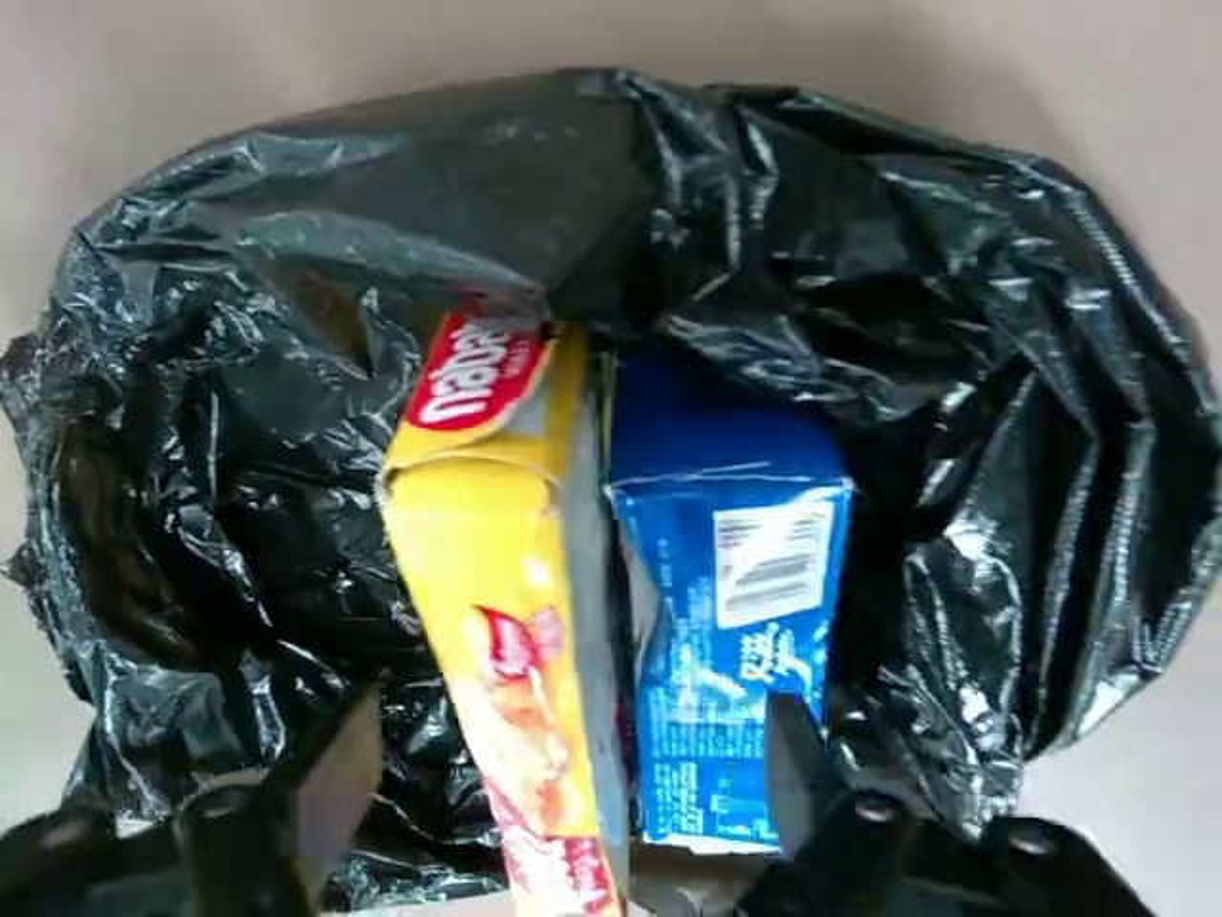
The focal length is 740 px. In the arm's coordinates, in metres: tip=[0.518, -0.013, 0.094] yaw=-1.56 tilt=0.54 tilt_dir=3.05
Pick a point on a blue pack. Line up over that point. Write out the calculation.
Blue pack: pixel (737, 612)
Spot straight below the gripper: (576, 696)
Gap right in the image ≈ 0.036 m
Gap up in the image ≈ -0.002 m
Image right, in the arm's axes = (cos(yaw), sin(yaw)) = (cos(-1.56), sin(-1.56)) = (0.011, -1.000)
Image up, in the arm's axes = (-sin(yaw), cos(yaw)) = (1.000, 0.011)
Move = gap right × image right + gap up × image up = 0.036 × (0.011, -1.000) + (-0.002) × (1.000, 0.011) = (-0.002, -0.036) m
Target = tip + move = (0.518, -0.013) + (-0.002, -0.036) = (0.516, -0.049) m
Distance to move = √((-0.002)² + (-0.036)²) = 0.036 m
Lined up before the move (within 0.02 m)? 0.036 ≥ 0.02, so no
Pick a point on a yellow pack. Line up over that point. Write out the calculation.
Yellow pack: pixel (499, 650)
Spot straight below the gripper: (576, 696)
Gap right in the image ≈ -0.014 m
Gap up in the image ≈ 0.018 m
Image right, in the arm's axes = (cos(yaw), sin(yaw)) = (cos(-1.56), sin(-1.56)) = (0.011, -1.000)
Image up, in the arm's axes = (-sin(yaw), cos(yaw)) = (1.000, 0.011)
Move = gap right × image right + gap up × image up = -0.014 × (0.011, -1.000) + 0.018 × (1.000, 0.011) = (0.018, 0.014) m
Target = tip + move = (0.518, -0.013) + (0.018, 0.014) = (0.536, 0.001) m
Distance to move = √(0.018² + 0.014²) = 0.023 m
Lined up before the move (within 0.02 m)? 0.023 ≥ 0.02, so no
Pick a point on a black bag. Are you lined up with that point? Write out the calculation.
Black bag: pixel (955, 325)
Spot straight below the gripper: (576, 696)
Gap right in the image ≈ 0.078 m
Gap up in the image ≈ 0.063 m
Image right, in the arm's axes = (cos(yaw), sin(yaw)) = (cos(-1.56), sin(-1.56)) = (0.011, -1.000)
Image up, in the arm's axes = (-sin(yaw), cos(yaw)) = (1.000, 0.011)
Move = gap right × image right + gap up × image up = 0.078 × (0.011, -1.000) + 0.063 × (1.000, 0.011) = (0.064, -0.077) m
Target = tip + move = (0.518, -0.013) + (0.064, -0.077) = (0.582, -0.090) m
Distance to move = √(0.064² + (-0.077)²) = 0.100 m
Lined up (within 0.02 m)? 0.100 ≥ 0.02, so no
